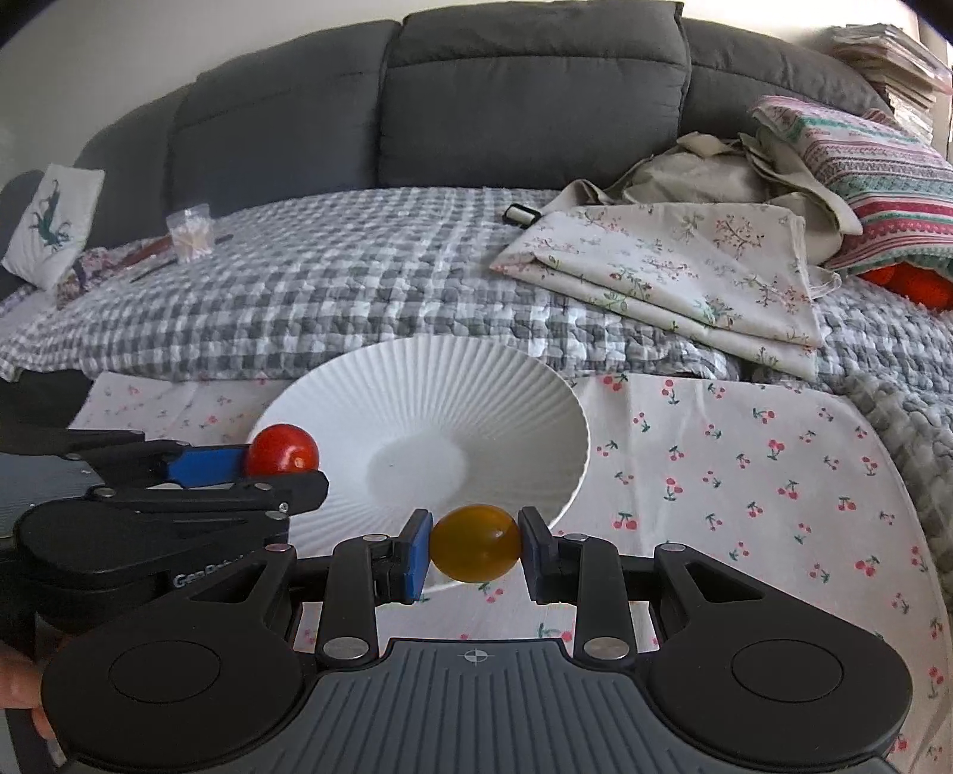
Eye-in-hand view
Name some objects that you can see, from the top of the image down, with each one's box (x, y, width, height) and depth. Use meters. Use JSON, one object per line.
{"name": "gray sofa", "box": [0, 0, 886, 425], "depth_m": 0.636}
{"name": "beige fabric bag", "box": [541, 128, 321, 138], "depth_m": 0.490}
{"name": "checkered blanket", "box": [0, 188, 740, 192], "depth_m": 0.394}
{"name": "folded floral cloth", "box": [491, 203, 332, 177], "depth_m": 0.371}
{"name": "clear plastic cup", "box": [166, 204, 48, 59], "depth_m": 0.515}
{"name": "white plate", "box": [250, 336, 340, 220], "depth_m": 0.310}

